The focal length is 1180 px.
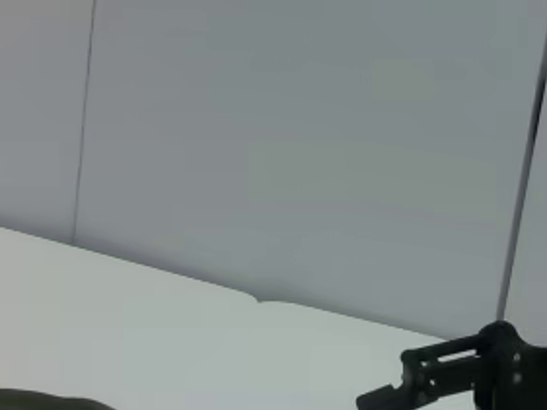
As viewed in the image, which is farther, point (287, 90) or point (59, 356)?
point (287, 90)

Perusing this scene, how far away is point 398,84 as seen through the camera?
2.924 ft

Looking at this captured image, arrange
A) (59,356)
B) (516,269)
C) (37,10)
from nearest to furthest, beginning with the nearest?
1. (59,356)
2. (516,269)
3. (37,10)

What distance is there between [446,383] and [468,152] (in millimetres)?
342

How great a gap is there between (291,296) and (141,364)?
0.747 ft

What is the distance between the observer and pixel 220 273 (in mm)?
978

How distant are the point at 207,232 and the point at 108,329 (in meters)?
0.19

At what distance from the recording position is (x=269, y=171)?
947 mm

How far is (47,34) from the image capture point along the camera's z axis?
1.01m

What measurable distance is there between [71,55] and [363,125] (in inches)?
10.60

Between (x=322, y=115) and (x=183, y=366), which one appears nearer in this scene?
(x=183, y=366)

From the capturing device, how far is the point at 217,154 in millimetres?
964

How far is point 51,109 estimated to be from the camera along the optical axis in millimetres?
1025

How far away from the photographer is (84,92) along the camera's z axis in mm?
1009

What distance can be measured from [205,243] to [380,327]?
0.17m

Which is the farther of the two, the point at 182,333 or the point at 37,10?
the point at 37,10

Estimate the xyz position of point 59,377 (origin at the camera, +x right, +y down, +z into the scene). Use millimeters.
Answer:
(-129, 104, 706)

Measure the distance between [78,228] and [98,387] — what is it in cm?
35.0

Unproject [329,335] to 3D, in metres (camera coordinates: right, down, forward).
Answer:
(0.041, 0.096, 0.866)

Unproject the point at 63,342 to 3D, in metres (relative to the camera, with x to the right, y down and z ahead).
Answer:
(-0.138, 0.091, 0.772)

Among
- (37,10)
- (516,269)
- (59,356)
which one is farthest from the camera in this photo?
(37,10)

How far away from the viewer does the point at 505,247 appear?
0.87m

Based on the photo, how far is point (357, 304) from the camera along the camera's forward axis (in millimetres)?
929
